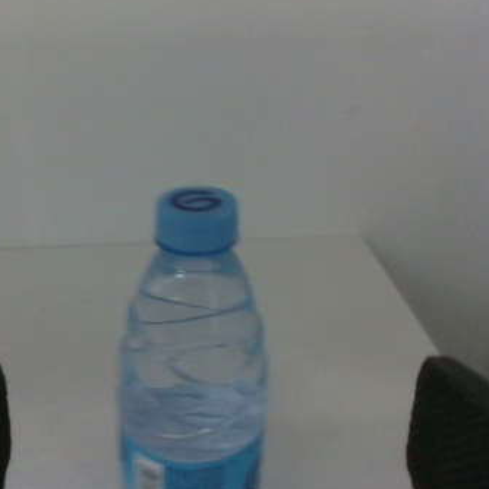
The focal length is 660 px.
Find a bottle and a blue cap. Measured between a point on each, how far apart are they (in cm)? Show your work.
Bottle: pixel (166, 382), depth ≈ 26.9 cm
Blue cap: pixel (198, 210), depth ≈ 25.1 cm
Gap across the image ≈ 7.1 cm
Depth gap = 26.9 - 25.1 = 1.8 cm
Straight-line distance = √(gap across the image² + depth gap²) = √(7.1² + 1.8²) = 7.3 cm
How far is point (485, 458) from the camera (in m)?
0.093
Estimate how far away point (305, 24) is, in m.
0.482
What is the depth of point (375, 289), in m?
0.513
